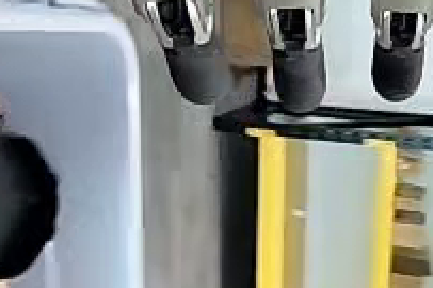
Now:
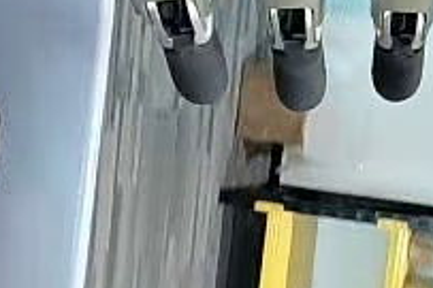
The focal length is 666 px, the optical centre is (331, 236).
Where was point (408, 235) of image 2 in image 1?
[395, 152]
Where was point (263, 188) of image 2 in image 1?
[252, 111]
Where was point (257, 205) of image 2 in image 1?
[248, 131]
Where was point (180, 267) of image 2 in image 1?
[187, 202]
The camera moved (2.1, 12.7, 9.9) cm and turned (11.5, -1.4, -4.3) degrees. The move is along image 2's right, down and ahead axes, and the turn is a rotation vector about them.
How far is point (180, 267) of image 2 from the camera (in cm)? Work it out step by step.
Match in image 1: (187, 202)
Lens distortion: small
Without the rotation = (187, 202) rotated by (-11.5, 1.4, 4.3) degrees = (201, 326)
Parallax in y = 326 - 267 = 59 px
Pixels from centre = 326 - 236 = 90 px
Depth = (focal length * move down - pixels from centre * move ahead) / parallax = (666 * 12.7 - 90 * 9.9) / 59 = (8458.2 - 891) / 59 = 7567.2 / 59 = 128.3 cm
